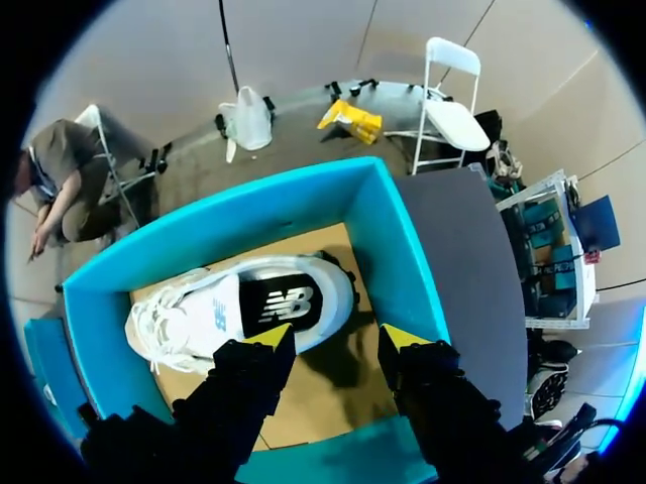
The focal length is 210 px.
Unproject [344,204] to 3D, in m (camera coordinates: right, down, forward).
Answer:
(0.008, -0.044, 0.209)

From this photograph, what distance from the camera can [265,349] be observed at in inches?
3.13

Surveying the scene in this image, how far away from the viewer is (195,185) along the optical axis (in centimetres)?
103.3

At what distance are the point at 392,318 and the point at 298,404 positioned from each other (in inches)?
6.69

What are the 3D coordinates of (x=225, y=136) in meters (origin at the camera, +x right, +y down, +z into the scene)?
(-0.712, -0.713, 1.089)

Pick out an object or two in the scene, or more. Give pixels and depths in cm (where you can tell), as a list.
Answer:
- shoebox [406, 253]: 14.2 cm
- shoe [243, 308]

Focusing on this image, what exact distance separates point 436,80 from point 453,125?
990mm

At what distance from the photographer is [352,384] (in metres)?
0.233

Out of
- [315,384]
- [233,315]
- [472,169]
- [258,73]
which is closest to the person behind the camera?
[233,315]

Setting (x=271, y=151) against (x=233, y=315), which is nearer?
(x=233, y=315)

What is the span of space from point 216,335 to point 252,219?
99mm

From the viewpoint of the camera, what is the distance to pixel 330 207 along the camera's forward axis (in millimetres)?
206

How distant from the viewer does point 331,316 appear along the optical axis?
5.39 inches

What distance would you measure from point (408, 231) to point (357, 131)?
1.241 metres

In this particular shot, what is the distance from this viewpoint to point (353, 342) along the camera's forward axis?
0.803ft

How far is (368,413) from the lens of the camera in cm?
22.5

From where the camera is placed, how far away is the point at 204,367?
12.2 centimetres

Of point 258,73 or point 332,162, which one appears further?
point 258,73
